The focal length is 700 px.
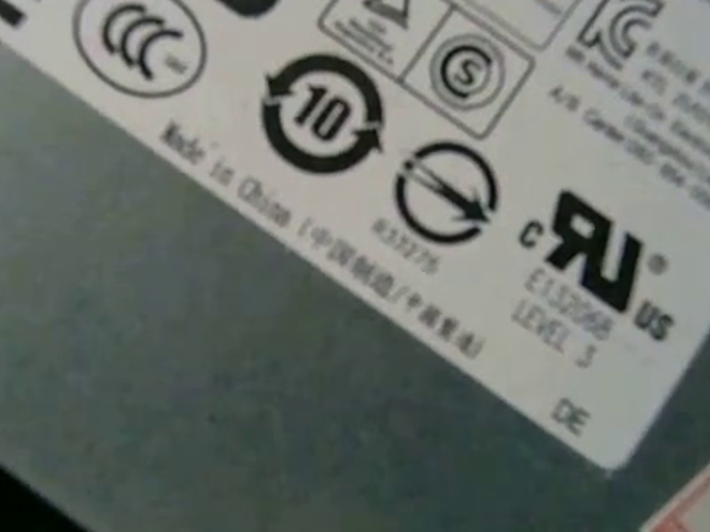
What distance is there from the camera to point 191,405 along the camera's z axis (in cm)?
3.8

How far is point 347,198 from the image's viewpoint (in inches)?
1.55

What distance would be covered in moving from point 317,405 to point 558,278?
0.016 meters

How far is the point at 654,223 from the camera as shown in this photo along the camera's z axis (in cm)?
4.1

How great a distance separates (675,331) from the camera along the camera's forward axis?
4.1 cm

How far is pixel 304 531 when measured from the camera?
1.51 inches

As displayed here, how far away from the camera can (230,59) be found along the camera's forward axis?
1.54 inches

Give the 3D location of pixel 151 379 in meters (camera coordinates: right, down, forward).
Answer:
(-0.011, 0.006, 0.038)

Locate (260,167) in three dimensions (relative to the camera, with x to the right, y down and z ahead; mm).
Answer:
(-5, -6, 39)

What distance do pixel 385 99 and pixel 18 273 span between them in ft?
0.075

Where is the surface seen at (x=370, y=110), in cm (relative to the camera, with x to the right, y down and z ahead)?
(0.1, -0.9, 4.0)

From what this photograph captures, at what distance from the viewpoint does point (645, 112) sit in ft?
0.137

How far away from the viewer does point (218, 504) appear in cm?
3.8

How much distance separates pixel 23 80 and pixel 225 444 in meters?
0.023

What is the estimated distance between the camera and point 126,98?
1.51 inches

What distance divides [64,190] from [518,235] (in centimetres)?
2.6

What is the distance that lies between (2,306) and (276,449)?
1.7 centimetres
